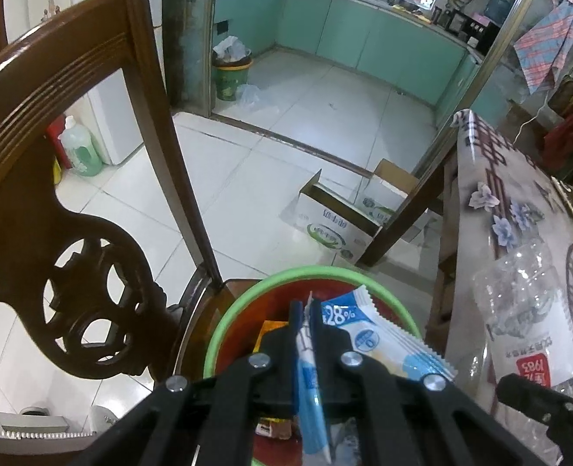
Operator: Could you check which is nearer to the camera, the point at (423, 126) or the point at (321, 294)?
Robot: the point at (321, 294)
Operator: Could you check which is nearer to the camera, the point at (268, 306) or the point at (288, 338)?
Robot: the point at (288, 338)
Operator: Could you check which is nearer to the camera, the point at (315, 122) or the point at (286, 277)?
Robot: the point at (286, 277)
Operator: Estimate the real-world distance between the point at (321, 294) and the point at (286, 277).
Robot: 0.055 m
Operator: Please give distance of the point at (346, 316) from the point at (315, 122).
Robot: 1.615 m
